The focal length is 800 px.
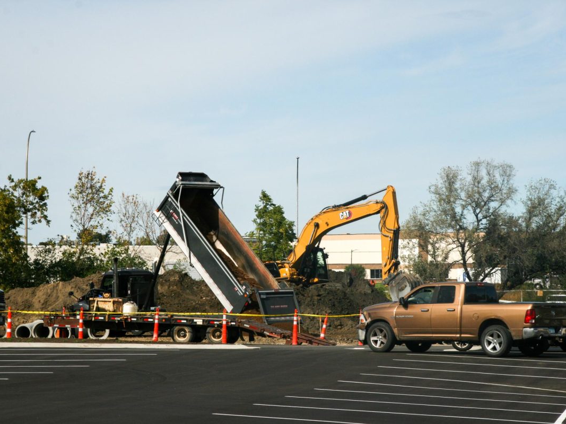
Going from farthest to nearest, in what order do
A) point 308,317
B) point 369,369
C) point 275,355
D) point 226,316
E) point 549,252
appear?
point 549,252 > point 308,317 > point 226,316 > point 275,355 > point 369,369

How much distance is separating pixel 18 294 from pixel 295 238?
1347 inches

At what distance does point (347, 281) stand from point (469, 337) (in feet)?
84.1

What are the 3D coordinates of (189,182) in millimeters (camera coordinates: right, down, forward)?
(-3203, -1028, 27557)

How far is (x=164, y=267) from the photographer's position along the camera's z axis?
3727 cm

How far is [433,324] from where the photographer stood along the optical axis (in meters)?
19.7

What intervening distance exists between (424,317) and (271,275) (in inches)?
377

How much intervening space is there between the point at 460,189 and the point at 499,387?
4886 centimetres

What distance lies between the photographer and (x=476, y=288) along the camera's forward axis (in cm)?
1980

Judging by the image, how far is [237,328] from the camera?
26294 mm

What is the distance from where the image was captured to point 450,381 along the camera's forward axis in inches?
587

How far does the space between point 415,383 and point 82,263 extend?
3992cm

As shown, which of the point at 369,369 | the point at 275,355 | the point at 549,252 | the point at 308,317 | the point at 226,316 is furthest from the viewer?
the point at 549,252

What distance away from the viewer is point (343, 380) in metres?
15.1

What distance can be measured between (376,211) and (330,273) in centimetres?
1209

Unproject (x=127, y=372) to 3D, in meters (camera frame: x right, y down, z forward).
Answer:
(-3.15, 3.24, 16.21)

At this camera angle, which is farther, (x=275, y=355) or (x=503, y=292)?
(x=503, y=292)

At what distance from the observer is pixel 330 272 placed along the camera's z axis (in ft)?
157

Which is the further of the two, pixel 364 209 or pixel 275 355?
pixel 364 209

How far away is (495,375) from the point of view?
625 inches

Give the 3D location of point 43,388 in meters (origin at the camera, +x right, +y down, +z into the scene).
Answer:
(-4.10, 3.03, 13.76)

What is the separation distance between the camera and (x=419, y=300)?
2027 centimetres

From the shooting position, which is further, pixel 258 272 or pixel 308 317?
pixel 308 317
